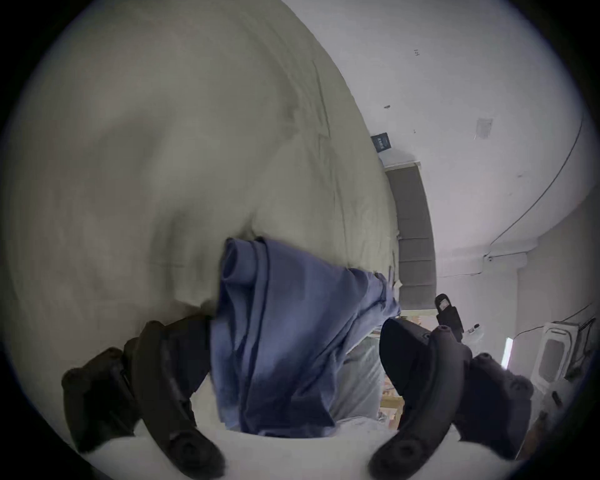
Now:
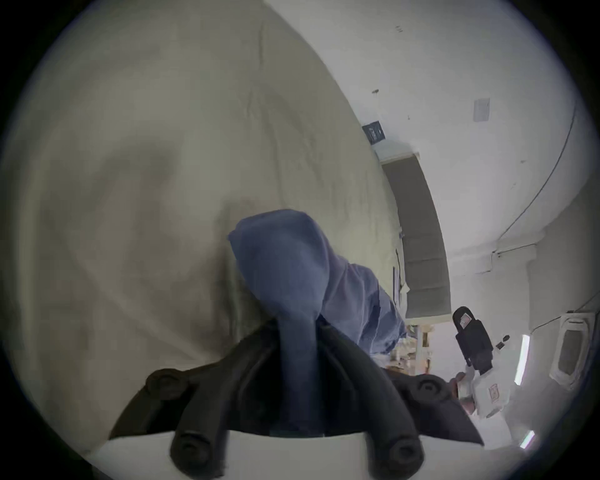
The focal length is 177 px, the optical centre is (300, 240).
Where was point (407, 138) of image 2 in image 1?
[411, 148]
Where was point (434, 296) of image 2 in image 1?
[423, 292]
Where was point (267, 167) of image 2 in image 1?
[343, 221]
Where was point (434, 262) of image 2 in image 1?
[425, 263]
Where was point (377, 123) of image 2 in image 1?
[385, 134]
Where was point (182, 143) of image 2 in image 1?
[322, 221]
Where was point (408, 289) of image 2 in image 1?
[400, 284]
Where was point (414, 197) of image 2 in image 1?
[412, 203]
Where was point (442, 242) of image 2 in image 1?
[433, 247]
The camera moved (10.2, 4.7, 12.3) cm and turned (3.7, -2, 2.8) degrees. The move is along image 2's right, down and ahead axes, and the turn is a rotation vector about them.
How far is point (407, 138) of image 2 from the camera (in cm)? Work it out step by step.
Match in image 1: (411, 148)
Lens distortion: too large to triangulate
Depth by eye ≈ 101.5 cm
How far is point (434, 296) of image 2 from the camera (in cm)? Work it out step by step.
Match in image 1: (423, 292)
Lens distortion: too large to triangulate
Depth by eye ≈ 76.2 cm
